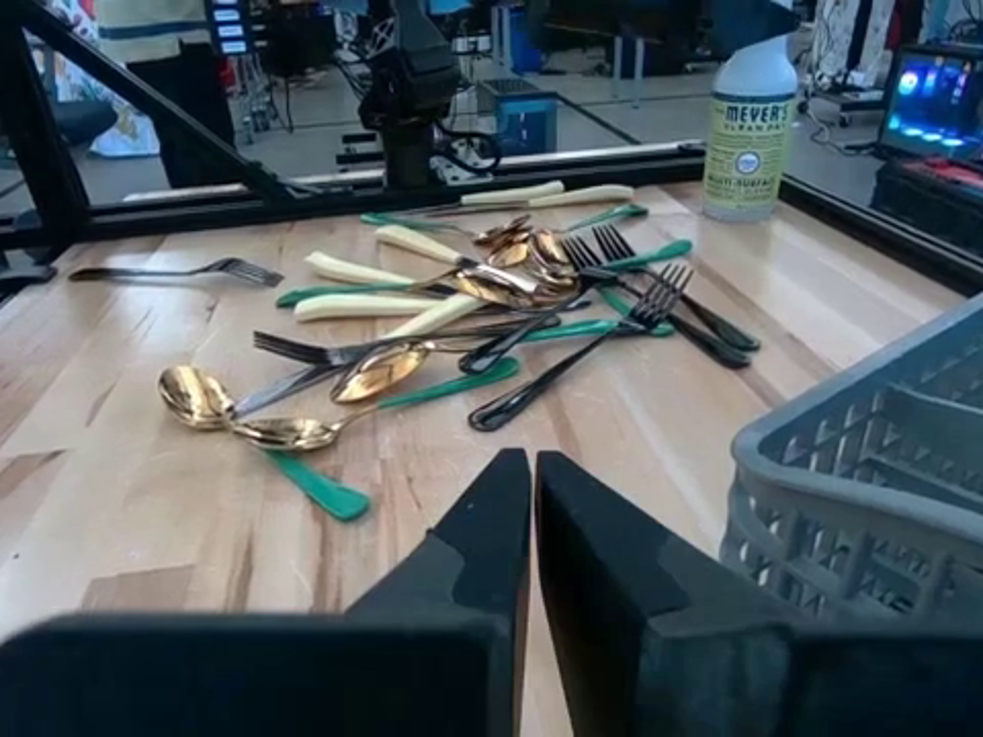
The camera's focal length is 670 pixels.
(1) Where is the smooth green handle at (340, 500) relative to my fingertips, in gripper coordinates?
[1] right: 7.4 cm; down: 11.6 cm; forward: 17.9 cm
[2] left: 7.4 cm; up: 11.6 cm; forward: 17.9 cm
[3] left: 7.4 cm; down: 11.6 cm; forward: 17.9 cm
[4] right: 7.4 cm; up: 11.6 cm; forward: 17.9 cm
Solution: [3]
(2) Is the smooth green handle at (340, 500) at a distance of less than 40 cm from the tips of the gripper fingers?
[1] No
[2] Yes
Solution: [2]
